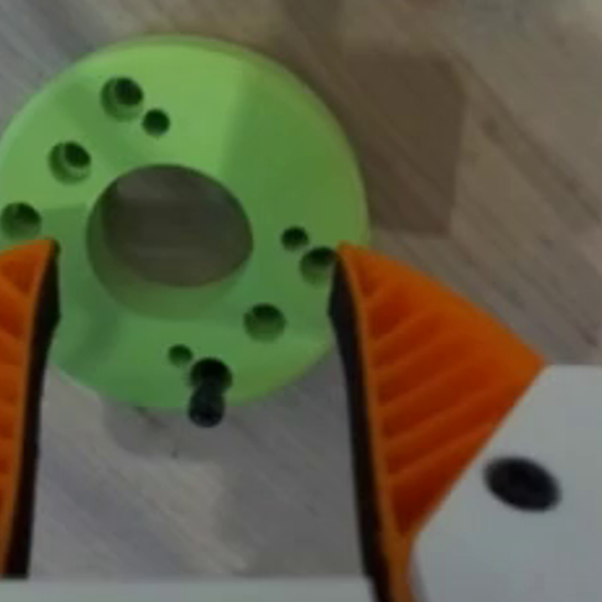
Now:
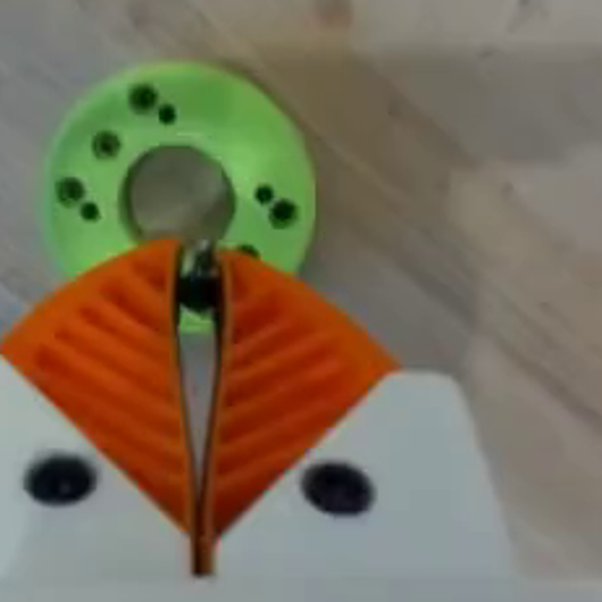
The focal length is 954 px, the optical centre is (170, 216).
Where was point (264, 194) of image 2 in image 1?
[294, 237]
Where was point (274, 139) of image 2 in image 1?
[313, 167]
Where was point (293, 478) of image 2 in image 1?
on the gripper
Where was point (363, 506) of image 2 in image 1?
on the gripper
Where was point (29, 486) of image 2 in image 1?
on the gripper
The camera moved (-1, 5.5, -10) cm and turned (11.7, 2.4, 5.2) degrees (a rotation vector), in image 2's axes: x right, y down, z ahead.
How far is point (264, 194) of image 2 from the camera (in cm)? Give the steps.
Match in image 1: (294, 237)
Lens distortion: small
Corrected for the turn = (294, 237) rotated by (-11.7, -2.4, -5.2) degrees = (266, 425)
Disparity in y = 425 − 194 = 231 px
Pixels from centre = 425 − 216 = 209 px
Depth = (focal length × move down − pixels from centre × move ahead) ÷ disparity = (954 × 5.5 − 209 × (-10)) ÷ 231 = (5247 − (-2090)) ÷ 231 = 7337 ÷ 231 = 31.8 cm
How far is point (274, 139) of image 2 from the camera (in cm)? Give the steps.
Match in image 1: (313, 167)
Lens distortion: small
Corrected for the turn = (313, 167) rotated by (-11.7, -2.4, -5.2) degrees = (277, 351)
Disparity in y = 351 − 139 = 212 px
Pixels from centre = 351 − 216 = 135 px
Depth = (focal length × move down − pixels from centre × move ahead) ÷ disparity = (954 × 5.5 − 135 × (-10)) ÷ 212 = (5247 − (-1350)) ÷ 212 = 6597 ÷ 212 = 31.1 cm
